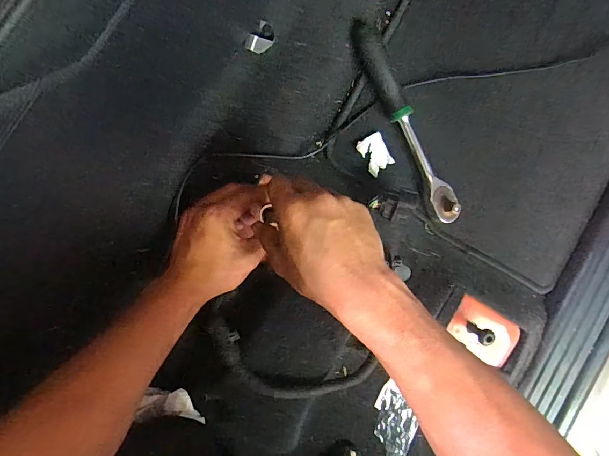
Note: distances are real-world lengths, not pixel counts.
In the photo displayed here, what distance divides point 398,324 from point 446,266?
23.1 centimetres

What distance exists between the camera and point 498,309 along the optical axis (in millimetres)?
479

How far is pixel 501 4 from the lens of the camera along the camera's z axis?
504mm

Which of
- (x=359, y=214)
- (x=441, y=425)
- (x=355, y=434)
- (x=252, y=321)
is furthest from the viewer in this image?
(x=355, y=434)

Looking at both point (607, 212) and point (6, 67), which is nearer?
point (6, 67)

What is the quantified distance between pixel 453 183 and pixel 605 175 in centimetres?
22.2

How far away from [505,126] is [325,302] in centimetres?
40.8

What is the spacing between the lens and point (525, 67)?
20.65 inches

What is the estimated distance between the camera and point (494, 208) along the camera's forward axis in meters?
0.519

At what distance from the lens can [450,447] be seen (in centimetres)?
26.7

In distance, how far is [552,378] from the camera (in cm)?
52.4

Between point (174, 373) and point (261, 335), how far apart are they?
0.122m

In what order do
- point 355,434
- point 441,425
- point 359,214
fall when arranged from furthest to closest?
1. point 355,434
2. point 359,214
3. point 441,425

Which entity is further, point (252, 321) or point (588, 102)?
point (588, 102)

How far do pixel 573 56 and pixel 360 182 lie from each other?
0.348 meters

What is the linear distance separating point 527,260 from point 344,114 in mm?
321

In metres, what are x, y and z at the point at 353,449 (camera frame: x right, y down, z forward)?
(0.064, 0.291, 0.500)

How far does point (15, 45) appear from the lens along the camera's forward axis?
0.495ft

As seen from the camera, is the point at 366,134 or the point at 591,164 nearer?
the point at 366,134

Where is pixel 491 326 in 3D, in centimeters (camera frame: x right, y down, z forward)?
(23.9, 12.6, 48.5)

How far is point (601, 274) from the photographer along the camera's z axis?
526mm

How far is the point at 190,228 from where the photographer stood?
0.367m

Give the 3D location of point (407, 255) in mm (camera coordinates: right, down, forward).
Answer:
(129, 35, 475)
